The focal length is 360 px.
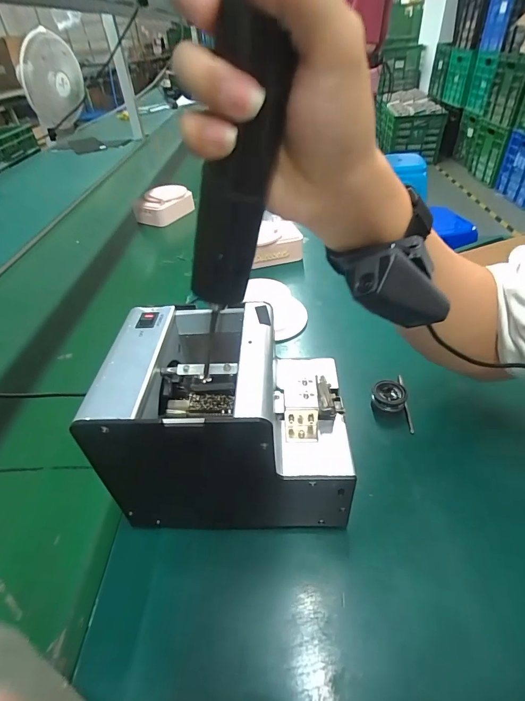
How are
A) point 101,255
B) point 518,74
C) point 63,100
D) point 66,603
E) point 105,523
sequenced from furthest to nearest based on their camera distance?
1. point 518,74
2. point 63,100
3. point 101,255
4. point 105,523
5. point 66,603

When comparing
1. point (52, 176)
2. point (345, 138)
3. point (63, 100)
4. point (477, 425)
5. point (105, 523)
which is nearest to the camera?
point (345, 138)

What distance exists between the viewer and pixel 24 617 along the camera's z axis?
0.924ft

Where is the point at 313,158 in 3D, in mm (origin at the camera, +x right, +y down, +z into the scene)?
(25, -92, 173)

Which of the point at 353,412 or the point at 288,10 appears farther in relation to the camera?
the point at 353,412

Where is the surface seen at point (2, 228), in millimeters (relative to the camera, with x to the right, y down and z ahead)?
(-1084, -507, 1510)

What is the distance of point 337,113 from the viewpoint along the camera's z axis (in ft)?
0.50

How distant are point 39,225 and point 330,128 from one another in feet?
5.85

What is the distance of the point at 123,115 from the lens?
70.62 inches

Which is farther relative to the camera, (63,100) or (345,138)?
(63,100)

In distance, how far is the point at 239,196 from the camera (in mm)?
178

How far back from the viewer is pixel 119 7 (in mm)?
1096

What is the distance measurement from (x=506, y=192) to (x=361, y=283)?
8.736 feet

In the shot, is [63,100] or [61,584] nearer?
[61,584]

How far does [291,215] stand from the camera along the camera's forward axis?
208 millimetres

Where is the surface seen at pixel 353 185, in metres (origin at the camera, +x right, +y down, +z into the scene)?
(0.047, -0.085, 0.187)

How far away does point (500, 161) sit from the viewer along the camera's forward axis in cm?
224.2

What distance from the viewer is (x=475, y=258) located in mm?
1224

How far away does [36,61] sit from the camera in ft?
5.05

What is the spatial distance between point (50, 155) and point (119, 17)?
53.4 cm

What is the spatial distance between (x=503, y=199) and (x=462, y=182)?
1.023ft

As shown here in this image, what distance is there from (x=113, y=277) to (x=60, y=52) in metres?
1.52

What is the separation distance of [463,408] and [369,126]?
1.069 feet
